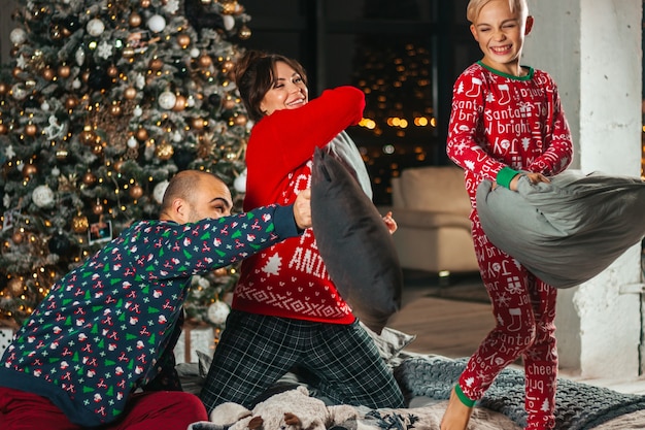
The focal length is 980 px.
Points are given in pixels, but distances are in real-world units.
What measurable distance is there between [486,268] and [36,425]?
130cm

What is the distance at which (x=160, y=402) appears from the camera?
107 inches

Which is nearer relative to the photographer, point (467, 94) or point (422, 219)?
point (467, 94)

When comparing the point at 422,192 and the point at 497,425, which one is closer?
the point at 497,425

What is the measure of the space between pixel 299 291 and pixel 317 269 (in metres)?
0.09

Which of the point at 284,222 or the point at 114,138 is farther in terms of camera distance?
the point at 114,138

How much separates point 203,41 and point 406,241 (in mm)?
3658

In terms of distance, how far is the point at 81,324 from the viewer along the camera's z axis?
8.54 feet

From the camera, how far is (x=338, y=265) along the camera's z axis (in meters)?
2.14

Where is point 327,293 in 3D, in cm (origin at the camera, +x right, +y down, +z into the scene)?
(1, 24, 300)

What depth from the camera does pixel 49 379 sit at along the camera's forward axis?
101 inches

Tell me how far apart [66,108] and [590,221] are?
3.02m

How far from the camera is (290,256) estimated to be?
9.69 ft

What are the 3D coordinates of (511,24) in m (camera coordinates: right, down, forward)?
(0.52, -0.53, 2.69)

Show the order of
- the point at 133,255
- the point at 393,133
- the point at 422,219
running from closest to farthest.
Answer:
the point at 133,255, the point at 422,219, the point at 393,133

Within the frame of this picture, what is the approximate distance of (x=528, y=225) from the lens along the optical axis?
2.56 metres

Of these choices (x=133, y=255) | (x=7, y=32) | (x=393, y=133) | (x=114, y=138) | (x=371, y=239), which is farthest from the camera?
(x=393, y=133)

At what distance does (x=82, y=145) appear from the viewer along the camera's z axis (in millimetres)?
4730

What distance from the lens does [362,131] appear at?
954 cm

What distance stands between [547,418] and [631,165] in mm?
1754

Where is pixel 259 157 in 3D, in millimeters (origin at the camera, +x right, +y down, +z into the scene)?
(-193, -176, 2979)

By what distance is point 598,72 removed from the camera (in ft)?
13.8

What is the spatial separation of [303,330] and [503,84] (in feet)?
3.18
